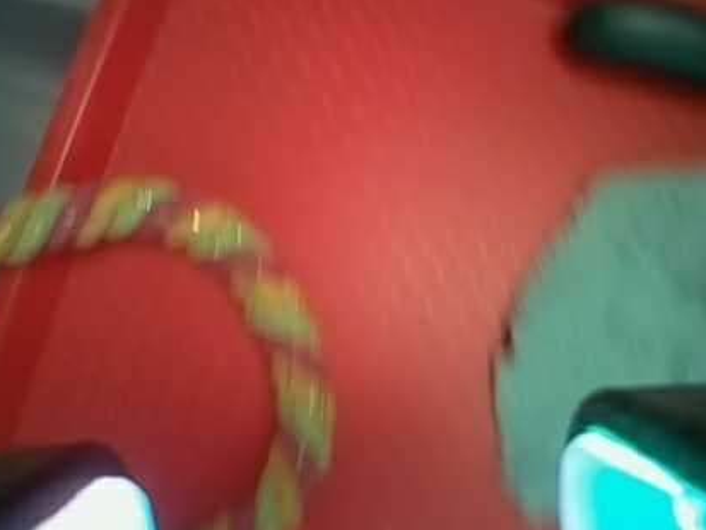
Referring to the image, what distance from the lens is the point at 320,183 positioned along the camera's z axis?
0.188m

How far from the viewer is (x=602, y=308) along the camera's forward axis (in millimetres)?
179

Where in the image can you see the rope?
[255, 288]

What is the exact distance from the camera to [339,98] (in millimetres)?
191

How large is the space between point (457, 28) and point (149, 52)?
0.106 metres

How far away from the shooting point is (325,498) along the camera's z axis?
17.6cm

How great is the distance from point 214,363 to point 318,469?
0.048 metres

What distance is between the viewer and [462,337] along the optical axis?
181mm

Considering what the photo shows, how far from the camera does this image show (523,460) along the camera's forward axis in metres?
0.175

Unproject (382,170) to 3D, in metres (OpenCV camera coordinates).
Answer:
(0.010, -0.031, 0.188)

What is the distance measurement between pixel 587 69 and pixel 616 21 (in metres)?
0.017

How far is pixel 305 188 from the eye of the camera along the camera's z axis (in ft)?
0.615

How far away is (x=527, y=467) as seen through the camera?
17.5cm

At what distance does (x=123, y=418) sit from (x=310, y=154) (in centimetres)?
10.5

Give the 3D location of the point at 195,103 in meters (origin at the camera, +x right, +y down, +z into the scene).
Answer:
(-0.053, -0.055, 0.192)
